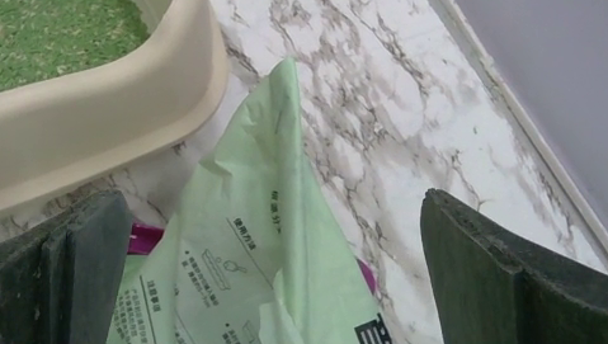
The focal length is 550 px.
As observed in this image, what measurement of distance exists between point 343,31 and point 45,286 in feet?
1.586

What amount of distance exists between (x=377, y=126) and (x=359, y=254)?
0.125 meters

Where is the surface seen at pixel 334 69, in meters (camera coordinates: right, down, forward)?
(0.029, -0.099, 0.525)

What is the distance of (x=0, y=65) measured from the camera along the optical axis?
0.410m

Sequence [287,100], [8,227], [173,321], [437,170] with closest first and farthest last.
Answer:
[287,100] → [173,321] → [8,227] → [437,170]

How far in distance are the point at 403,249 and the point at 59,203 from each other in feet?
0.910

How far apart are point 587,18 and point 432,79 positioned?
0.493ft

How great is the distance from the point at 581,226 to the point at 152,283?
430mm

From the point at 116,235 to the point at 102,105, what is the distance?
0.183m

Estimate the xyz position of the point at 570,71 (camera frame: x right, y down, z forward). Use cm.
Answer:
(26.0, -9.8, 53.5)

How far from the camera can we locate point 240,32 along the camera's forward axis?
507mm

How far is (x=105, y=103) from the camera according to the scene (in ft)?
0.993

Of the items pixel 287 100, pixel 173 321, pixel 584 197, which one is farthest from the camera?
pixel 584 197

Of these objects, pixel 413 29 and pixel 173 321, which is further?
pixel 413 29

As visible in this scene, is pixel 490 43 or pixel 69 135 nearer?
pixel 69 135

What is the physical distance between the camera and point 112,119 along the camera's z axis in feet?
1.042

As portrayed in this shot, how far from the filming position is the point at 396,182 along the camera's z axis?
1.643 ft

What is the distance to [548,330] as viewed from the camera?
0.077 meters

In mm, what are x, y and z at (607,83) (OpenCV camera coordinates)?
(280, -83, 507)

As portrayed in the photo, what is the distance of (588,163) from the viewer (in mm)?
555

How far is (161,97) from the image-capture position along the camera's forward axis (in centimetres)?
32.5

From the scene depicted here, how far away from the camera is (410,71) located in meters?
0.555

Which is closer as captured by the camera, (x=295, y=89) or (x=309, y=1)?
(x=295, y=89)
